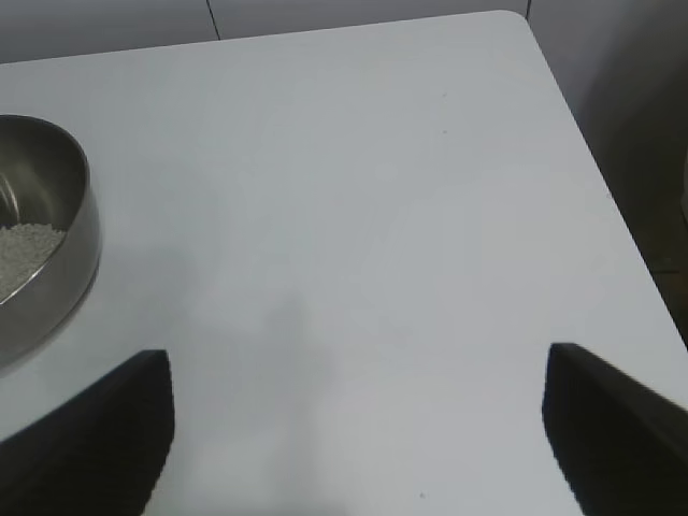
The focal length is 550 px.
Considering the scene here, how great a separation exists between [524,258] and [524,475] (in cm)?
15.8

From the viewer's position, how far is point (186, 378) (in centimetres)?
36.9

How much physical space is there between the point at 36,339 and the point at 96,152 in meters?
0.211

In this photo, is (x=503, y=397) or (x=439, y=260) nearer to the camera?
(x=503, y=397)

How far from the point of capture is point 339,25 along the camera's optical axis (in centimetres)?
65.8

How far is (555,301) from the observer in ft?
1.284

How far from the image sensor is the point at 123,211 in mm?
469

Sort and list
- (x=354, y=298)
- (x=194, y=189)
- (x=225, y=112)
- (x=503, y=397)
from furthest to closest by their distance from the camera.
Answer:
(x=225, y=112) → (x=194, y=189) → (x=354, y=298) → (x=503, y=397)

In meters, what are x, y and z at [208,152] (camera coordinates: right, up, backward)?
(-0.129, 0.087, -0.509)

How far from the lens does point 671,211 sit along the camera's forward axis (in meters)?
1.031

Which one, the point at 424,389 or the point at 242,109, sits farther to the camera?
the point at 242,109

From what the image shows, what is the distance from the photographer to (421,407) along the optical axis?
34.8cm

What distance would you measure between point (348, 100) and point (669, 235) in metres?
0.860

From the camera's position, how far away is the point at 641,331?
375mm

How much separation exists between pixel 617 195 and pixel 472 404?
801 millimetres

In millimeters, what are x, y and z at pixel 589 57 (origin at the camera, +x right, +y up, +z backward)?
(326, 254, -750)

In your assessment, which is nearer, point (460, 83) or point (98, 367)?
point (98, 367)

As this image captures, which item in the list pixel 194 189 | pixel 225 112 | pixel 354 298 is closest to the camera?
pixel 354 298

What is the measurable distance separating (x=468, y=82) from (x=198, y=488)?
0.432m

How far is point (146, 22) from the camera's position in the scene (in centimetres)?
65.0

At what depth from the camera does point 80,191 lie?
0.418 meters

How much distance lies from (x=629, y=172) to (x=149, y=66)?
2.570ft

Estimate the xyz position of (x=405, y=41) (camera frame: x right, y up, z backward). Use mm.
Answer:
(63, 222, -601)
